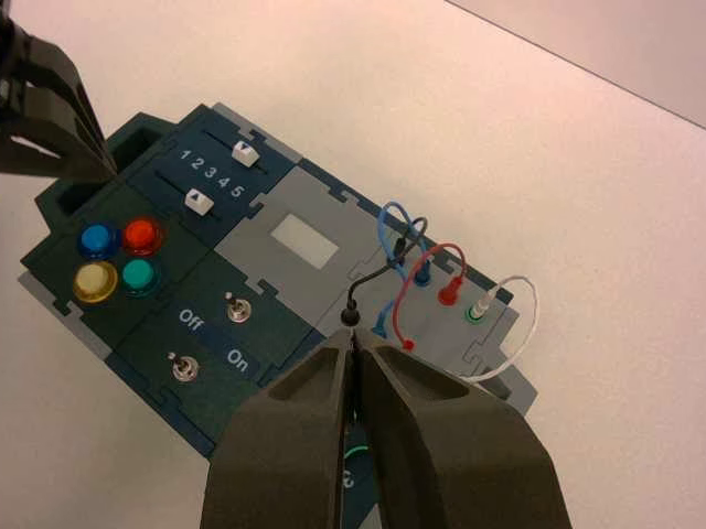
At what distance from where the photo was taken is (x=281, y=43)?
21.85 inches

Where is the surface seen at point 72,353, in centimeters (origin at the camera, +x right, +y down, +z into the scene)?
(-24.3, 7.7, 38.8)

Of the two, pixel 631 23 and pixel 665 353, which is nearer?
pixel 665 353

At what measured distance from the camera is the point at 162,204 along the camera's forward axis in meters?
0.359

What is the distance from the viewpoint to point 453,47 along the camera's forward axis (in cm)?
56.3

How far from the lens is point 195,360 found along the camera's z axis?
311mm

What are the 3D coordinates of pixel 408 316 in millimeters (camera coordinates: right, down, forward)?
(38, 37, 332)

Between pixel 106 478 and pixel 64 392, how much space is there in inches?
3.19

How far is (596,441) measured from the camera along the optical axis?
0.387 meters

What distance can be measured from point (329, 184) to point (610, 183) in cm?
30.4

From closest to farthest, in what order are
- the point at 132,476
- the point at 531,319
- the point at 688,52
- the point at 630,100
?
1. the point at 132,476
2. the point at 531,319
3. the point at 688,52
4. the point at 630,100

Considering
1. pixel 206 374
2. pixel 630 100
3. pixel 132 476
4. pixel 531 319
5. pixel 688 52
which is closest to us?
pixel 206 374

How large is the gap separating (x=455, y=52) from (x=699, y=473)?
0.475 m

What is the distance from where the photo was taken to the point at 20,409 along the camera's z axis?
0.368m

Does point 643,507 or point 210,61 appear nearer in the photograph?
point 643,507

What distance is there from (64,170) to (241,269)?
13.4 cm

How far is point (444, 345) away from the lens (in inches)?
12.77

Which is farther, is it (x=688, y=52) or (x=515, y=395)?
(x=688, y=52)

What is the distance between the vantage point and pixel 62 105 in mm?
214

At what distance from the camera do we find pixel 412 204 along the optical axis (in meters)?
0.470

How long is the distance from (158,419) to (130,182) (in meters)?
0.194

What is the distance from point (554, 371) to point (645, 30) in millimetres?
367

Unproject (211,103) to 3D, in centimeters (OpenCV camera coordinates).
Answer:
(-15.8, -18.0, 51.2)
